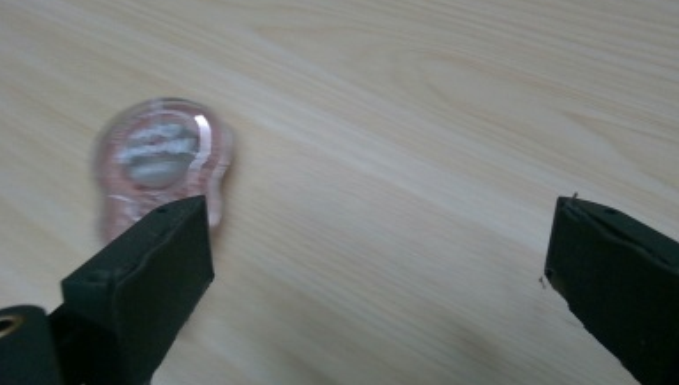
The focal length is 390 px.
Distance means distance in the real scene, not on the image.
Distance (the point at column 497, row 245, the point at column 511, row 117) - 6.2 cm.
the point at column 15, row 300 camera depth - 12.9 cm.
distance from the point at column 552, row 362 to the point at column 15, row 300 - 17.1 cm.
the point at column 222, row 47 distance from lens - 19.8 cm.
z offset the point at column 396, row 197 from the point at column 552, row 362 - 3.2 cm.
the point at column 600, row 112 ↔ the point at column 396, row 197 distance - 10.0 cm.
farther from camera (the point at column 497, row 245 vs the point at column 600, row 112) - The point at column 600, row 112.
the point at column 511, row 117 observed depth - 16.4 cm.
